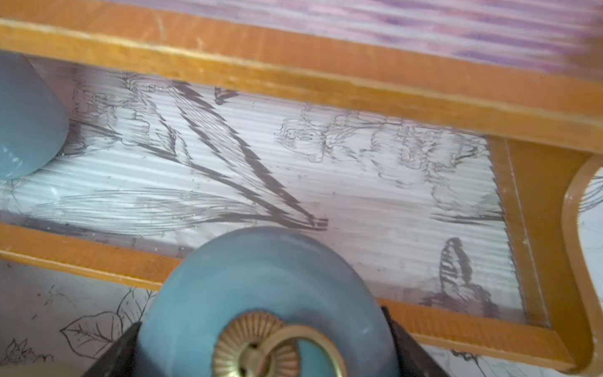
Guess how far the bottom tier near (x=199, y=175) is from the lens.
Maybe 22.6 centimeters.
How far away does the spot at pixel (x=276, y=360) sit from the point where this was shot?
Roughly 7.2 centimeters from the viewpoint.
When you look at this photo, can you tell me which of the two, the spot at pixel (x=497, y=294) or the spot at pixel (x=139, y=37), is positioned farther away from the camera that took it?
The spot at pixel (x=497, y=294) is the more distant one.
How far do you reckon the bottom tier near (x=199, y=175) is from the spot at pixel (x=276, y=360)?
About 18.0 centimeters, straight-line.
